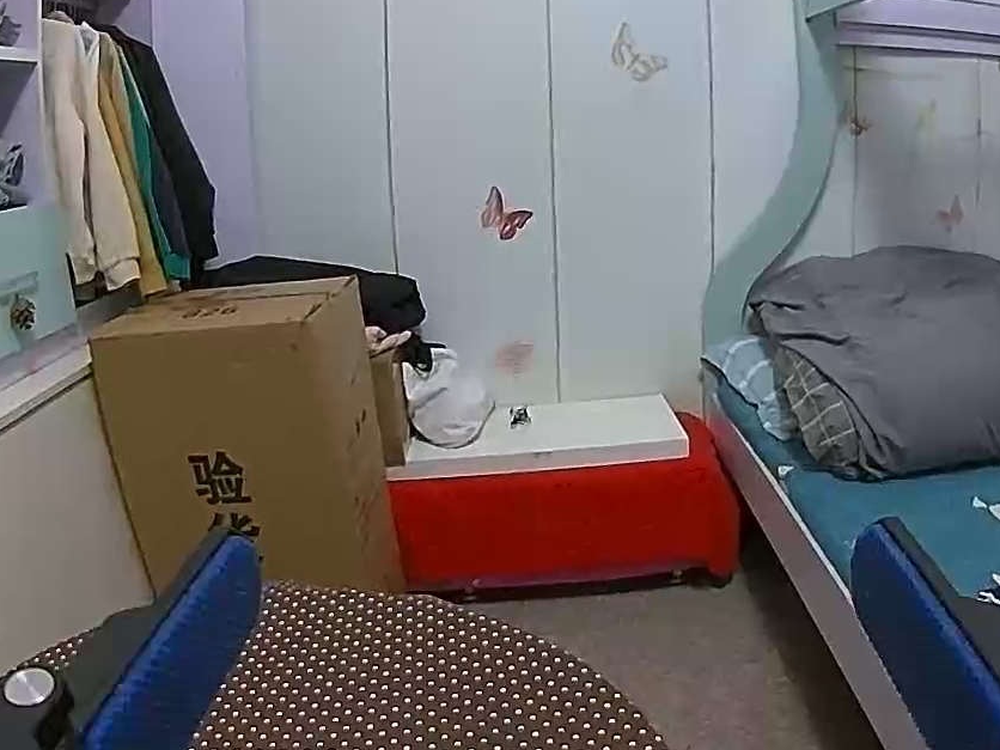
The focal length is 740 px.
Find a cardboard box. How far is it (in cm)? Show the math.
Location: (389, 385)
Edge pixels: (384, 356), (399, 464)
Span in the image = sqrt((399 - 384)^2 + (464 - 356)^2) = 109 px
True span ≈ 25.2 cm
Distance from the camera = focal length * true span / span in the image = 740 * 25.2 / 109 = 171.1 cm
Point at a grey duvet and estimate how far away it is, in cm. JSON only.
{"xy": [961, 358], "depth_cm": 129.2}
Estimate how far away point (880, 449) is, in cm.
125.8
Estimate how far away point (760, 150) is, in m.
1.815
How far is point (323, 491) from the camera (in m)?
1.216
